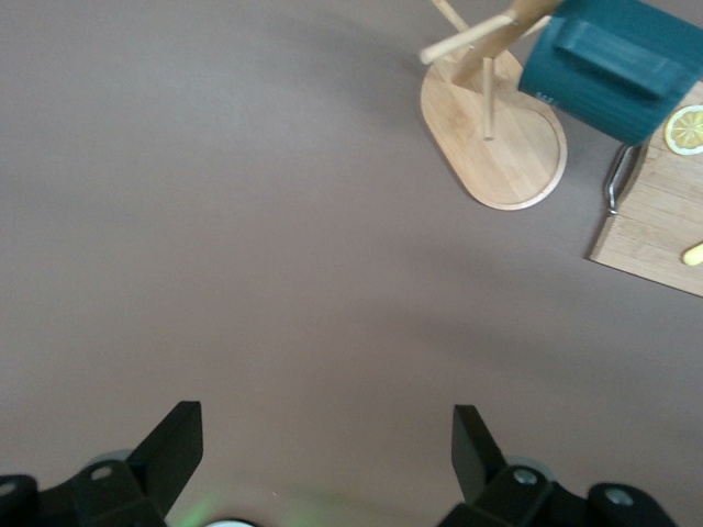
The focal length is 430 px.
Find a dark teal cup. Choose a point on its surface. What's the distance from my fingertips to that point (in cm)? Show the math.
Where the fingertips would meet: at (328, 429), depth ≈ 16.4 cm
Dark teal cup: at (616, 63), depth ≈ 26.2 cm
Ahead = object depth − fingertip depth = 26.2 − 16.4 = 9.8 cm
Right of the fingertips ≈ 17.3 cm
Down from the fingertips ≈ -19.0 cm
Distance = √(ahead² + right² + down²) = √(9.8² + 17.3² + (-19.0)²) = 27.5 cm
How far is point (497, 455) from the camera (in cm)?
11.7
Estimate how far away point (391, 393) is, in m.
0.617
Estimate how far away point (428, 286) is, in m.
0.581
